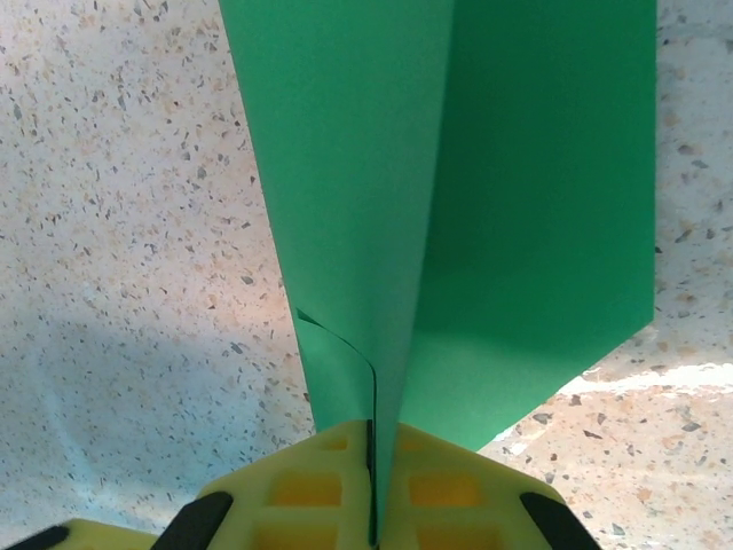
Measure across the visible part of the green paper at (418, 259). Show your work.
Real span ≈ 9.3 cm
Endpoints: (280, 259), (653, 259)
Apparent span = 653 - 280 = 373 px
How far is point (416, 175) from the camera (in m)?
0.104
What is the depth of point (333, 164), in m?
0.113
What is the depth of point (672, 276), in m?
0.093
